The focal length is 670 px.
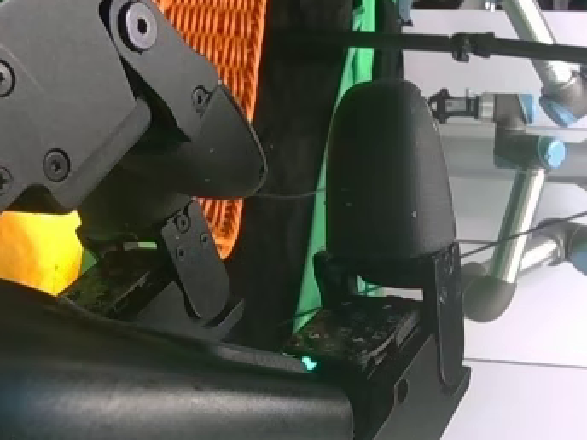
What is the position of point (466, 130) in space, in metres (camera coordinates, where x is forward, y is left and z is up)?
(1.677, -0.445, 0.230)

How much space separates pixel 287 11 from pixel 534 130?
1056mm

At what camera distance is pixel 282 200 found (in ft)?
3.14

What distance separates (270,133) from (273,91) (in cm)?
6.6

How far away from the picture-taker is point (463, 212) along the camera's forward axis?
79.60 inches

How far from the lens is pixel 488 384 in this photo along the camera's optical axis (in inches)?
80.03

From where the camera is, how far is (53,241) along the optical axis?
15.08 inches

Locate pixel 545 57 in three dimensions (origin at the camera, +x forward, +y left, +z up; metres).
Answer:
(0.903, -0.352, 0.229)

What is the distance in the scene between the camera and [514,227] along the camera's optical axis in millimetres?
1479

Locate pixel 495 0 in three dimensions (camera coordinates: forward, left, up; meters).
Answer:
(1.652, -0.514, 0.558)

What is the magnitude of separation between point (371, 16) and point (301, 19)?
0.630 ft

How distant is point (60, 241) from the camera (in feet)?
1.28

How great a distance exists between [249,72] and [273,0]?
58.0cm

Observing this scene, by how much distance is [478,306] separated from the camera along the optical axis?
5.015 ft

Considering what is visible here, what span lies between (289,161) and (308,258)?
0.471 ft

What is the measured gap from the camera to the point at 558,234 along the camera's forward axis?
1747 millimetres

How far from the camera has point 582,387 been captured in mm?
1958
